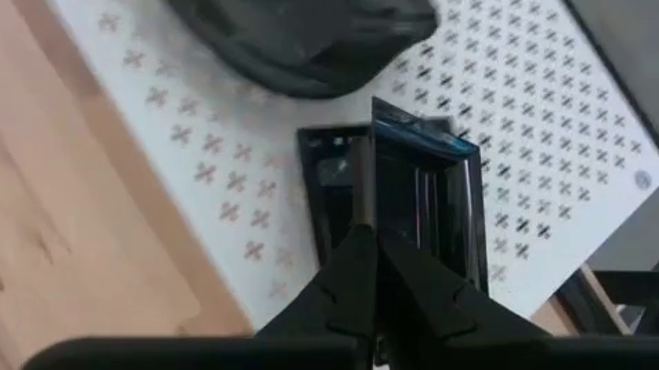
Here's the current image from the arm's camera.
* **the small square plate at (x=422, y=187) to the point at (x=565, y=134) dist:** 10 cm
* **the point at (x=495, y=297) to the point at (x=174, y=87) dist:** 15 cm
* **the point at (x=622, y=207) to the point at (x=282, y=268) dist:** 17 cm
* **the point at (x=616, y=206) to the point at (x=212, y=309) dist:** 23 cm
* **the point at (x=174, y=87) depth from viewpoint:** 16 cm
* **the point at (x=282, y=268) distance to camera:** 16 cm
